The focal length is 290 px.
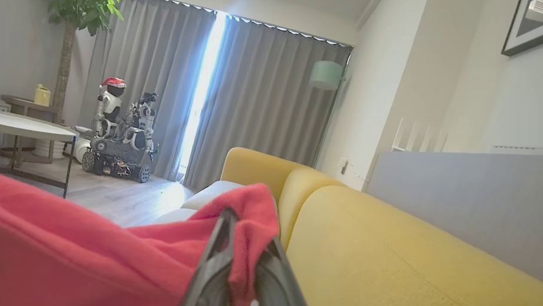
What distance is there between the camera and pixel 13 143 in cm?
239.1

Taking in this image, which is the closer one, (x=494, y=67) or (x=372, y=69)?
(x=494, y=67)

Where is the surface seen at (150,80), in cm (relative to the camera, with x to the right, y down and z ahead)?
(-147.0, -88.3, 355.2)

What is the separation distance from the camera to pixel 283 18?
3.550m

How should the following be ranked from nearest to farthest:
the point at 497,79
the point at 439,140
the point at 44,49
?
1. the point at 497,79
2. the point at 439,140
3. the point at 44,49

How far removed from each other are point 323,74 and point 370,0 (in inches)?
33.50

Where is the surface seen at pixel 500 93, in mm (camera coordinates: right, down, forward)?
(886, -225, 1241)

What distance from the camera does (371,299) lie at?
0.416 meters

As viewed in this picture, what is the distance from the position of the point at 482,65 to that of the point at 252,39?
2.612 m

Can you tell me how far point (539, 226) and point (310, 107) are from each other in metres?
3.081

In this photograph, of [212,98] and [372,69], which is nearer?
[372,69]

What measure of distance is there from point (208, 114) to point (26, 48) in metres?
1.858

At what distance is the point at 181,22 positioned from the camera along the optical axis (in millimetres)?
3578

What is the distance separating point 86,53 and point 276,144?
7.855 ft

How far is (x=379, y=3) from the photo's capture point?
2883 mm

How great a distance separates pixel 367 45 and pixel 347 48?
80.2cm

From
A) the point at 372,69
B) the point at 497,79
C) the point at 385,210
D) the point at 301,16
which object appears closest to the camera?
the point at 385,210

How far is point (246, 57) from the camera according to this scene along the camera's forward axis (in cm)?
357.2

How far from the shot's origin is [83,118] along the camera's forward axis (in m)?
3.439

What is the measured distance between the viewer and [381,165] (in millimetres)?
1496

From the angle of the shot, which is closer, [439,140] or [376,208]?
[376,208]

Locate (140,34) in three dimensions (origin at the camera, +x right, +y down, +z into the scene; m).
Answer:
(-1.591, -1.435, 3.572)

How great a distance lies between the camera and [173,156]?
11.588 ft
